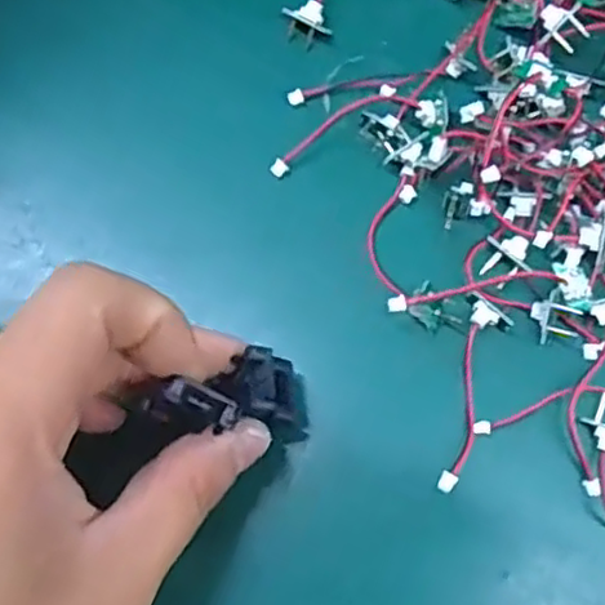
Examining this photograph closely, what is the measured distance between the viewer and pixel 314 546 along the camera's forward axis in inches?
8.80

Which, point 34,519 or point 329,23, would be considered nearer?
point 34,519

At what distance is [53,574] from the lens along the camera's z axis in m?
0.168

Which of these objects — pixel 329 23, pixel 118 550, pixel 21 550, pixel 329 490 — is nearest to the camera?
pixel 21 550

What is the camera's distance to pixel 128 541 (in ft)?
0.603

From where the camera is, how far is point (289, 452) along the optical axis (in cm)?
23.3

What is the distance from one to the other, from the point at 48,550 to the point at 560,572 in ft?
0.440

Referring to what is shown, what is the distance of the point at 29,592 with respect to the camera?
0.537 ft

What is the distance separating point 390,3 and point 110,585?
0.201 meters

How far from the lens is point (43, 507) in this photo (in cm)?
16.4

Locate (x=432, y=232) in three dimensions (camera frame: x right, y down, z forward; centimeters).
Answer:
(4.1, -2.2, 24.8)

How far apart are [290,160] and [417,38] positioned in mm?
63

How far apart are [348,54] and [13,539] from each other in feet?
0.599

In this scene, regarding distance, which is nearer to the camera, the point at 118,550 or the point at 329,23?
the point at 118,550

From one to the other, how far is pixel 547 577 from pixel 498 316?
2.92 inches

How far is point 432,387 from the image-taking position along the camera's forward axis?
23.6 centimetres

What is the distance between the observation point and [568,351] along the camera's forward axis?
0.230 m

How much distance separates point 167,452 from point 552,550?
0.357 ft

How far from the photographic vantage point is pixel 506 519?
221mm

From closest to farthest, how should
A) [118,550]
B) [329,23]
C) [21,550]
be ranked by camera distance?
1. [21,550]
2. [118,550]
3. [329,23]

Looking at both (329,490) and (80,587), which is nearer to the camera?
(80,587)

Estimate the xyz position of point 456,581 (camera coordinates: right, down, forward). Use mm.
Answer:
(43, 78, 218)

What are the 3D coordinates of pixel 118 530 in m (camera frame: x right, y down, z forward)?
(-0.041, 0.052, 0.183)
